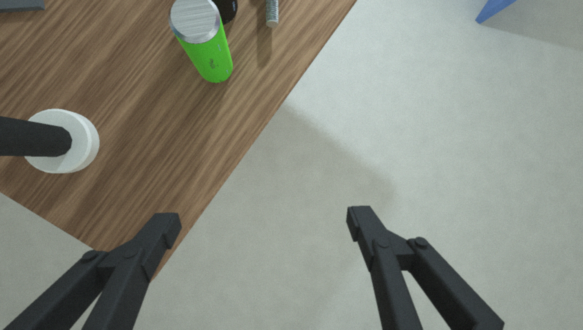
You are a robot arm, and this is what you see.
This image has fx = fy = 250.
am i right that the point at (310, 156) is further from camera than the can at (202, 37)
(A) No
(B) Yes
B
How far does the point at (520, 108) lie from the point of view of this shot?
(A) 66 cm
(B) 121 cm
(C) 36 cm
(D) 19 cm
B
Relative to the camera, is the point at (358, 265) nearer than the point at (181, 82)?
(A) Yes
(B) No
B
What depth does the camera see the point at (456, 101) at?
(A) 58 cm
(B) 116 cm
B
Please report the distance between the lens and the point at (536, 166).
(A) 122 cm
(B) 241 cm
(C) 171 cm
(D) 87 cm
A
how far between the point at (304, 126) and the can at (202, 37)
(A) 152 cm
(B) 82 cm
B
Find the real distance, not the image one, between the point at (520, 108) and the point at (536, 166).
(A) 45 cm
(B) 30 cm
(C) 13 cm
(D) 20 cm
B
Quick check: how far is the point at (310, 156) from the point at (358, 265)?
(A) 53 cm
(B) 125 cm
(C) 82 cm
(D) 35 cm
A
